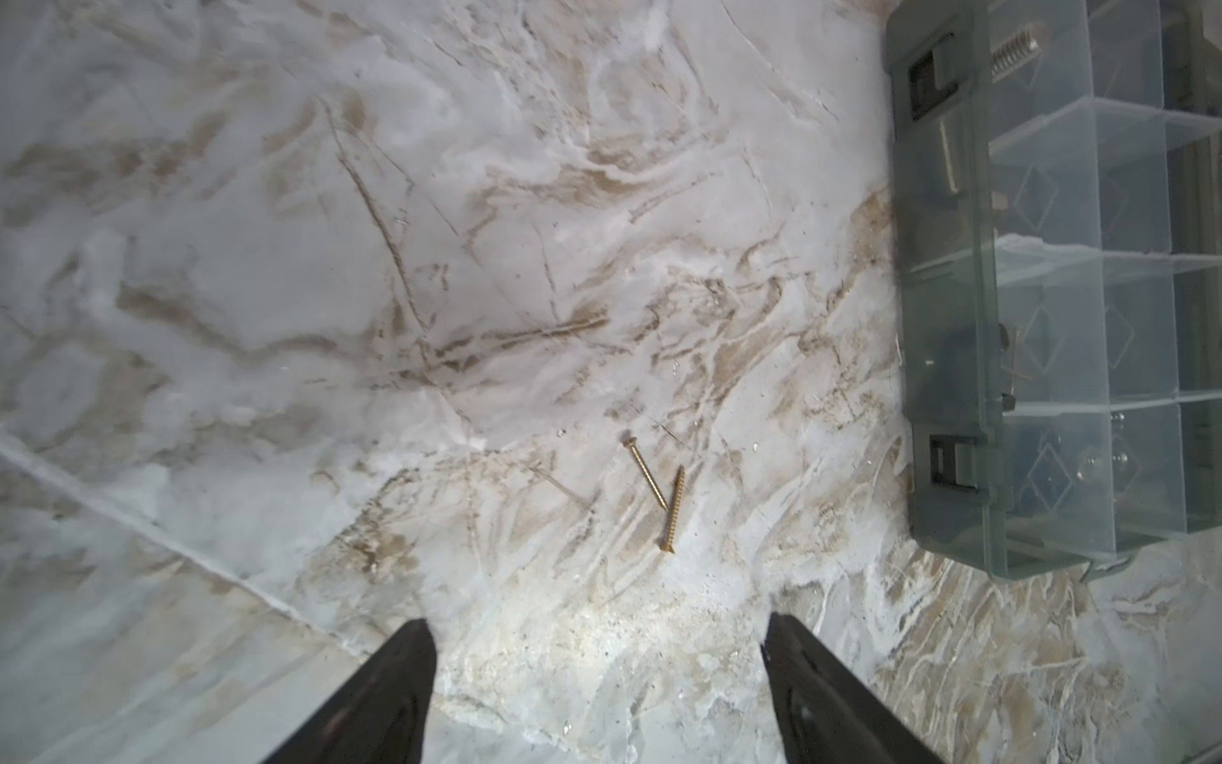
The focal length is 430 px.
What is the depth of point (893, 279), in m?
0.254
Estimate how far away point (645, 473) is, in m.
0.205
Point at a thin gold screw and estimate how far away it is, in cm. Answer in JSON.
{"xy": [630, 444], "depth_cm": 20.2}
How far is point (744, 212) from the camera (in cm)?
22.6
